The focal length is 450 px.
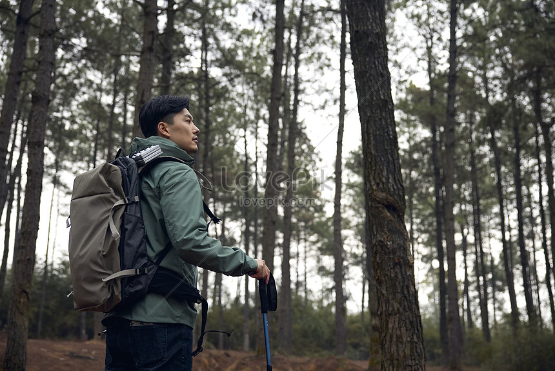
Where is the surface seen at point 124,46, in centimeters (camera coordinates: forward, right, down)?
(1541, -522, -471)

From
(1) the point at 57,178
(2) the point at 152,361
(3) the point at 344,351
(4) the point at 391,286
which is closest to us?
(2) the point at 152,361

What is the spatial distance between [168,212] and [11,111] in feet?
28.8

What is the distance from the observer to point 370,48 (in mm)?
4473

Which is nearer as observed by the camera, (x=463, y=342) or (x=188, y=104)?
(x=188, y=104)

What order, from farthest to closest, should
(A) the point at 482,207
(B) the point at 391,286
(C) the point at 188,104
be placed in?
1. (A) the point at 482,207
2. (B) the point at 391,286
3. (C) the point at 188,104

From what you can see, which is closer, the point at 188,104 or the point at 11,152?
the point at 188,104

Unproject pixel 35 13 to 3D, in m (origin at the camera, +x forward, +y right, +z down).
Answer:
(8.66, -4.62, -3.29)

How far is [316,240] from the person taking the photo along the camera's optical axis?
108 ft

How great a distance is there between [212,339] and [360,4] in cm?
2240

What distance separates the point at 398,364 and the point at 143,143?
287 cm

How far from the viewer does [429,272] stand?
3841 centimetres

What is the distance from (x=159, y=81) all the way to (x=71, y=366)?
353 inches

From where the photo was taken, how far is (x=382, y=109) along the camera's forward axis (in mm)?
4371

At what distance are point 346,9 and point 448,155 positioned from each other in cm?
934

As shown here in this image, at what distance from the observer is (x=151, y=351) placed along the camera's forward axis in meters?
1.86

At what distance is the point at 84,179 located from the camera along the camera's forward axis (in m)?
1.99

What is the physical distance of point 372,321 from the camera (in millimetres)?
8281

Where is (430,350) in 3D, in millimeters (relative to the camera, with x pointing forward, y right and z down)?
(23391, 7923, 8523)

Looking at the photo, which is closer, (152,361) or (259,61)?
(152,361)

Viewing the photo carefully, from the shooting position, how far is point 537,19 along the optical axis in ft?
35.5

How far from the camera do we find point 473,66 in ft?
53.9

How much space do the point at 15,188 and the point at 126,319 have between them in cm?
2220
